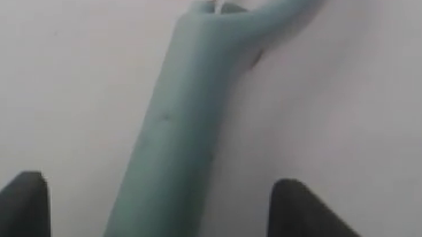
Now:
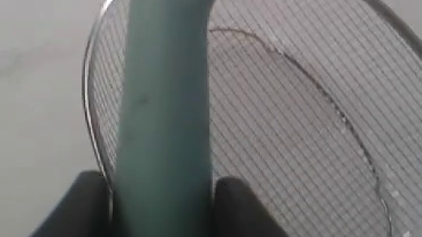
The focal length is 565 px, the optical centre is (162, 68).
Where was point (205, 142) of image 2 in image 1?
moved
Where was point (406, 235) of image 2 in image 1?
out of view
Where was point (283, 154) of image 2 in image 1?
out of view
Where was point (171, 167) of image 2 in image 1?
moved
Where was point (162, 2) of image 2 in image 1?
moved
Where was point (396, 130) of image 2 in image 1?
out of view
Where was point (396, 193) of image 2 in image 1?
out of view
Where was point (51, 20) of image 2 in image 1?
out of view
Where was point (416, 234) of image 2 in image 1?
out of view
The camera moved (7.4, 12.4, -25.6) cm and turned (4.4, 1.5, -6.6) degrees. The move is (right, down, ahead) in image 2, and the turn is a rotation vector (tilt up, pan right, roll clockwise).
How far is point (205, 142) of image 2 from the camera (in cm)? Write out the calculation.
Same point in image 1: it moved, so can't triangulate
Estimated depth: about 11.3 cm
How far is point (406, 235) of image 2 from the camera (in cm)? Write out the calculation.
Same point in image 1: out of view, so can't triangulate
Estimated depth: about 39.3 cm
